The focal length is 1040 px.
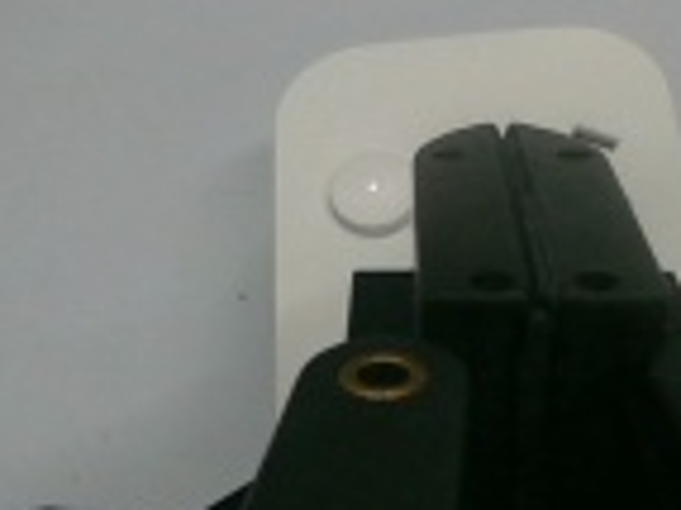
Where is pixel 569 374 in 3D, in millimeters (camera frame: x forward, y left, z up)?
(81, -18, -10)

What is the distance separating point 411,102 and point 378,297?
8.9cm

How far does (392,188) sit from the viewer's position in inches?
6.76

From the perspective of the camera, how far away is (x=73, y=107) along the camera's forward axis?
23.4cm

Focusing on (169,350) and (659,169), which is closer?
(659,169)

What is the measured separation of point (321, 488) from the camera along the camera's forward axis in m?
0.065

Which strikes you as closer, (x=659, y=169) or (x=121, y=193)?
(x=659, y=169)

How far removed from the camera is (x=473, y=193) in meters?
0.099

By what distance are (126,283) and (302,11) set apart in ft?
0.247

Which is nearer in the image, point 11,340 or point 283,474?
point 283,474

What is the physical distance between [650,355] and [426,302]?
0.018 m

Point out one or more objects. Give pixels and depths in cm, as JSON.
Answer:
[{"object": "round button", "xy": [364, 193], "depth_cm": 17.2}, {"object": "power strip", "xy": [469, 83], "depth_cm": 18.1}]

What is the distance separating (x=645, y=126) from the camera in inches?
6.78

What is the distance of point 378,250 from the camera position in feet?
0.554

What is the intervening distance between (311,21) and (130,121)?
0.151 ft

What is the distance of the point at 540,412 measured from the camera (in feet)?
0.272

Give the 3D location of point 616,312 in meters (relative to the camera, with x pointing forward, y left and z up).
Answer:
(0.080, -0.022, -0.004)

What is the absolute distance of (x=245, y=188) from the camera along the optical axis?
21.6 cm
